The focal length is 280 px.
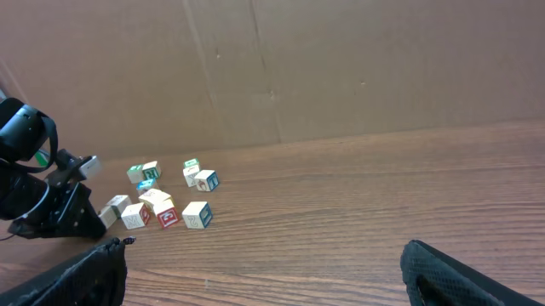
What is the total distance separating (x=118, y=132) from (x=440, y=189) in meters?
0.786

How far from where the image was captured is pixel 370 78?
550 millimetres

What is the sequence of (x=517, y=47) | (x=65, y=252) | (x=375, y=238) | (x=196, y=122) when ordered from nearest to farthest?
(x=375, y=238), (x=65, y=252), (x=517, y=47), (x=196, y=122)

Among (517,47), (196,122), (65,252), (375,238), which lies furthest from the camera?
(196,122)

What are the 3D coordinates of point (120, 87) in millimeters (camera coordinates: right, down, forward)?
(-386, -167, 708)

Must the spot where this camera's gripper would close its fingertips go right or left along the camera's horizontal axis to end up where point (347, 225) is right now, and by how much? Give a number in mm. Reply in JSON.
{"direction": "right", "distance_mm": 103}

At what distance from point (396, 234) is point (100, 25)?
0.747m

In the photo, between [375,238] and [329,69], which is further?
[329,69]

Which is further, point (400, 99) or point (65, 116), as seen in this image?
point (65, 116)

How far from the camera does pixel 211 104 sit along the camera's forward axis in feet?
2.170

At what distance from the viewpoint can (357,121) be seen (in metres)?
0.594

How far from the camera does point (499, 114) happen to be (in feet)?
1.725

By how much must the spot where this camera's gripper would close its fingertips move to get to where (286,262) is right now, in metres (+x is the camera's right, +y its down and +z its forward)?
(0.020, 0.097, 0.234)

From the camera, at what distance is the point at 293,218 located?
39.9 centimetres

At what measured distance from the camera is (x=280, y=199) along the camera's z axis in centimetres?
44.8

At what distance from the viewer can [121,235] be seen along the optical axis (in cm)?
45.3

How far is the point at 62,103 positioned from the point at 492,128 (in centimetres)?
105.5

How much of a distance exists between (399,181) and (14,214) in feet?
1.776

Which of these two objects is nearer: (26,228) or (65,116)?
(26,228)

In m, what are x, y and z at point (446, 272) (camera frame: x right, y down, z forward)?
(0.046, 0.032, 0.072)

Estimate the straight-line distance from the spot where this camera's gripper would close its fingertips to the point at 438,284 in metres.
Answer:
0.051

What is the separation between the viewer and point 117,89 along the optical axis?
28.16 inches

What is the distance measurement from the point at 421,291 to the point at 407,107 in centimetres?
54.4

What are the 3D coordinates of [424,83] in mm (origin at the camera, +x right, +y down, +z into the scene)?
(299, -132, 531)

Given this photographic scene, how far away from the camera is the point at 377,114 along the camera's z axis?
0.577 m

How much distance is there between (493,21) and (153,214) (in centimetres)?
66.6

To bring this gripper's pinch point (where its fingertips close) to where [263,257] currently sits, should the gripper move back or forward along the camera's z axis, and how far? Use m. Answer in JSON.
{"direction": "forward", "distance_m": 0.249}
